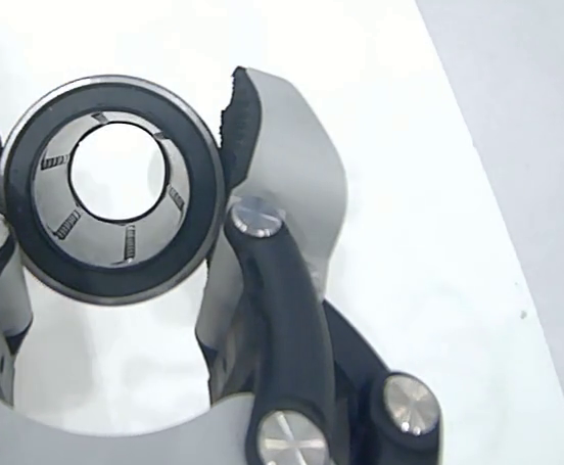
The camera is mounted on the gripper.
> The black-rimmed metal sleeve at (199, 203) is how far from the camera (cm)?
It's roughly 10.0 cm from the lens.
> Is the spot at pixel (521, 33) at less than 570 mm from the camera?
No
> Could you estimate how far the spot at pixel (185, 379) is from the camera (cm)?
Roughly 29.7 cm.
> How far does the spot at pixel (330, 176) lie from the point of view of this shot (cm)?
It's roughly 9.6 cm from the lens.
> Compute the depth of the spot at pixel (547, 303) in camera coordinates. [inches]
It's 35.5 in away.
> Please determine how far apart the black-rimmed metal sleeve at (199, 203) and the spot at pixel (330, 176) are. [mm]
Somewhere around 26 mm.
